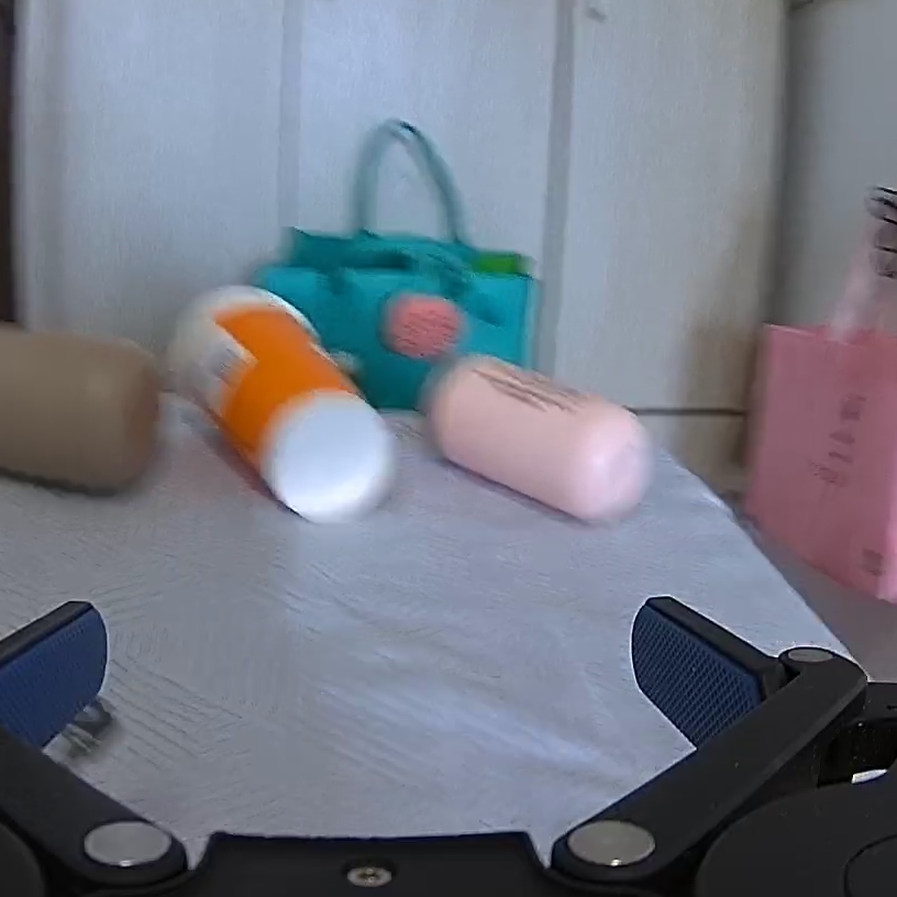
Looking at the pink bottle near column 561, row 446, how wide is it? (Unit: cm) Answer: 5.7 cm
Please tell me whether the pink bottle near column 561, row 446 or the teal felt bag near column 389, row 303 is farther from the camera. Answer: the teal felt bag
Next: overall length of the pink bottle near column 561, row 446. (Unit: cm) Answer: 12.6 cm
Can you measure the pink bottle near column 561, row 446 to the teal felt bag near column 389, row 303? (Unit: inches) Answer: 18.8 in
